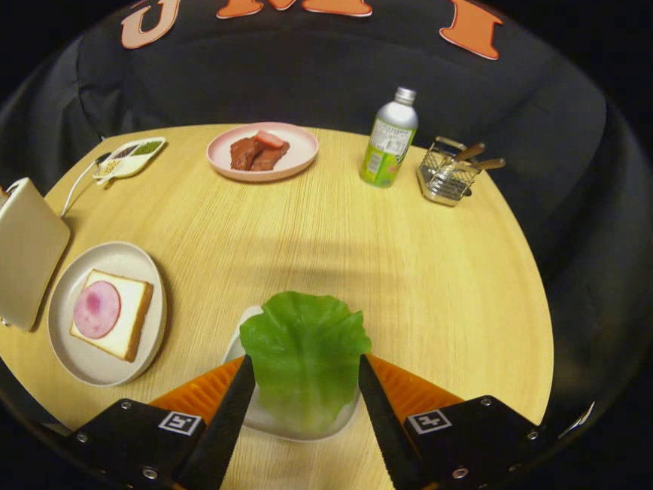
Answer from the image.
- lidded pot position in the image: Not in the image.
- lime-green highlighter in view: No.
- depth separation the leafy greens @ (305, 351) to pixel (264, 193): 169 mm.
